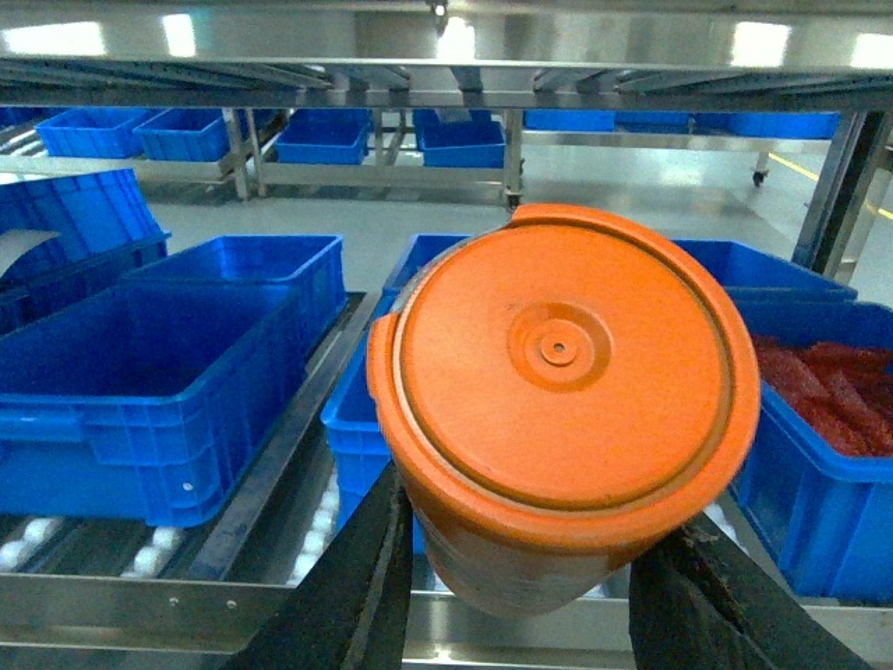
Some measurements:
| the orange cap grip opening | 4.1 centimetres |
| sensor-to-orange cap distance | 6.4 centimetres |
